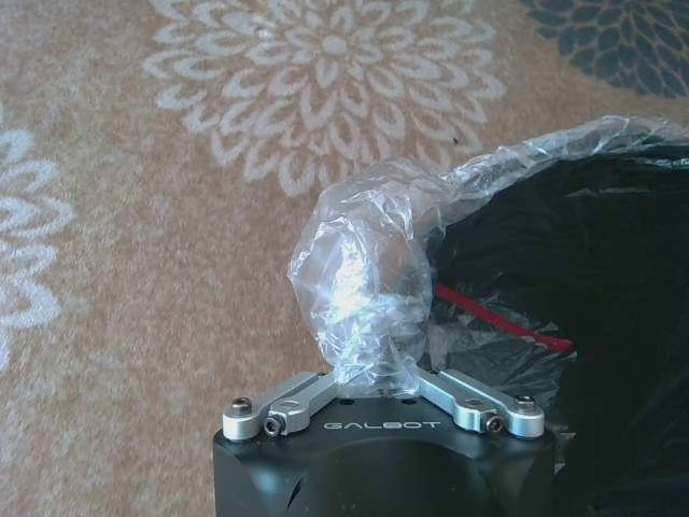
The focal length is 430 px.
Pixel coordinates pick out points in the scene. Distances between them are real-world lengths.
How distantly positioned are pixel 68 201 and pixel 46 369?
169 millimetres

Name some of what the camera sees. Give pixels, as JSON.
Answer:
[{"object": "translucent liner", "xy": [361, 285]}]

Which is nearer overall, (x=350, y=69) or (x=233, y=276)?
(x=233, y=276)

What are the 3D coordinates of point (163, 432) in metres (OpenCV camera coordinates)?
(-0.166, 0.153, 0.383)

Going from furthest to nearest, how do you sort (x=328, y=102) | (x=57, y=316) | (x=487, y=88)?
(x=487, y=88) > (x=328, y=102) > (x=57, y=316)

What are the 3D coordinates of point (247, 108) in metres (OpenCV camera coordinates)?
(-0.116, -0.184, 0.497)

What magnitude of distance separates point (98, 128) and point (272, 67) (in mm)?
212

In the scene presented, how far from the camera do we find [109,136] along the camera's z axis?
0.462 m

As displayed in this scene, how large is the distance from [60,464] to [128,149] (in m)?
0.315

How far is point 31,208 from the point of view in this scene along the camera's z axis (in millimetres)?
427

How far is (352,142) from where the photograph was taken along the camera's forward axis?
50.2cm

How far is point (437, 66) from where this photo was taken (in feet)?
1.824

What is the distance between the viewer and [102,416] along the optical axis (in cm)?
38.0

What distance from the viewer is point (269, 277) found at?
17.33 inches

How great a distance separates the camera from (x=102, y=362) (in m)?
0.393

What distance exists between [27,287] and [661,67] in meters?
0.850

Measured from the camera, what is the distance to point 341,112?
20.22 inches

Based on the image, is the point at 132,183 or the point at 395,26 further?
the point at 395,26
